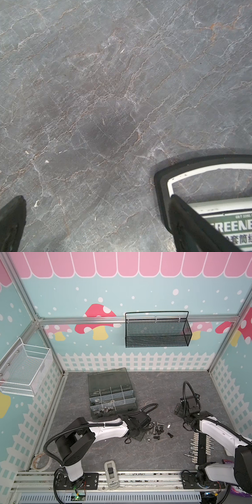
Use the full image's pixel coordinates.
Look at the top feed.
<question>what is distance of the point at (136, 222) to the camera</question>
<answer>0.17 m</answer>
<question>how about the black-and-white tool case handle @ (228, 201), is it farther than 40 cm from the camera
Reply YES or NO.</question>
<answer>NO</answer>
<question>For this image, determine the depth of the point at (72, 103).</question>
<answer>0.19 m</answer>
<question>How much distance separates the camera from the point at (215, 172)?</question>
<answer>0.19 m</answer>
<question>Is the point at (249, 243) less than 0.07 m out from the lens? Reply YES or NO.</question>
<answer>NO</answer>
